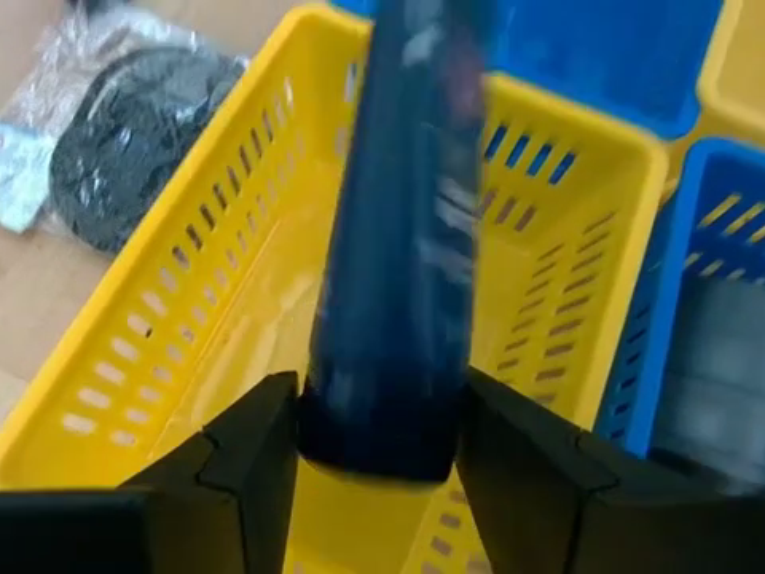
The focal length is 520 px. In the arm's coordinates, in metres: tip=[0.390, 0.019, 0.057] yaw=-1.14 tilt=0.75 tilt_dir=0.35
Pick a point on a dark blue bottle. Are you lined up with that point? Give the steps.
Dark blue bottle: at (391, 270)
Where the gripper would land if lowered vertically: (370, 381)
Gap right in the image ≈ -0.002 m
Gap up in the image ≈ 0.010 m
Image right, in the arm's axes = (cos(yaw), sin(yaw)) = (cos(-1.14), sin(-1.14)) = (0.418, -0.909)
Image up, in the arm's axes = (-sin(yaw), cos(yaw)) = (0.909, 0.418)
Move = gap right × image right + gap up × image up = -0.002 × (0.418, -0.909) + 0.010 × (0.909, 0.418) = (0.008, 0.006) m
Goal = tip + move = (0.390, 0.019) + (0.008, 0.006) = (0.398, 0.025) m
Distance to move = √(0.008² + 0.006²) = 0.010 m
Lined up (within 0.02 m)? 0.010 < 0.02, so yes
